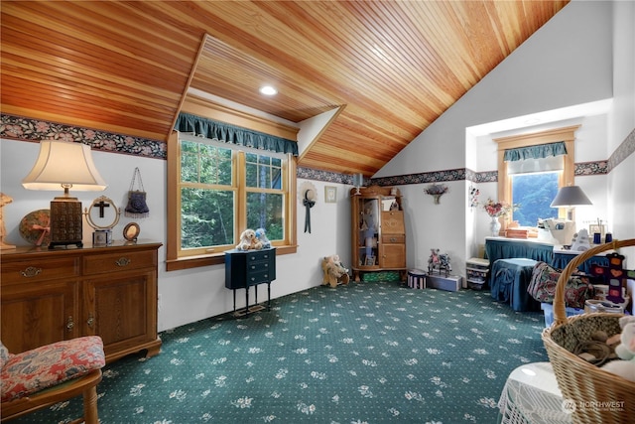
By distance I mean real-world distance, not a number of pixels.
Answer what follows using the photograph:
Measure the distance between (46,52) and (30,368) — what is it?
1986 millimetres

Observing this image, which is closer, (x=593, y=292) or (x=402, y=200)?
(x=593, y=292)

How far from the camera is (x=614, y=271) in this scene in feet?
3.72

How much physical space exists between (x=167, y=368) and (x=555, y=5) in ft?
19.7

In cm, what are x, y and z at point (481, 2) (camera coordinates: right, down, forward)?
(174, -222, 278)

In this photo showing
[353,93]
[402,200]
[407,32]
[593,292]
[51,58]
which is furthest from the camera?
[402,200]

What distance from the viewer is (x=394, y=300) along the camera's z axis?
12.4ft

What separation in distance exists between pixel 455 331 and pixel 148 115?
376 cm

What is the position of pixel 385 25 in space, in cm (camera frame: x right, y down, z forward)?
(66, -182, 255)

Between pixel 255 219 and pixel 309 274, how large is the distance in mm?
1333

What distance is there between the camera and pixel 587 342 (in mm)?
674

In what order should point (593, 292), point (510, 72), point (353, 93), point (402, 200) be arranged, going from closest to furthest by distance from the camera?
point (593, 292)
point (353, 93)
point (510, 72)
point (402, 200)

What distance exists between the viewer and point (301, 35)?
7.74 feet

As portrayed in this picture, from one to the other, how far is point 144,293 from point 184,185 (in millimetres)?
1241

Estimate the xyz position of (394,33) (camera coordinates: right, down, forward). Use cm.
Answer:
(79, -183, 269)

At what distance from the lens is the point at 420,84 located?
3637 mm

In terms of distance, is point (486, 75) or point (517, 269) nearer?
point (517, 269)

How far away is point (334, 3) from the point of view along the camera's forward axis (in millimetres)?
2166

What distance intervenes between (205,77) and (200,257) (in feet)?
6.40

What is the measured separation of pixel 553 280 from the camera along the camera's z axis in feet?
8.66

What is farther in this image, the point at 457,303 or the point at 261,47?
the point at 457,303

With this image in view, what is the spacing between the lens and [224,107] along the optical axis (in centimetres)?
314

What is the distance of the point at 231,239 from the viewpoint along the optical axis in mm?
3469
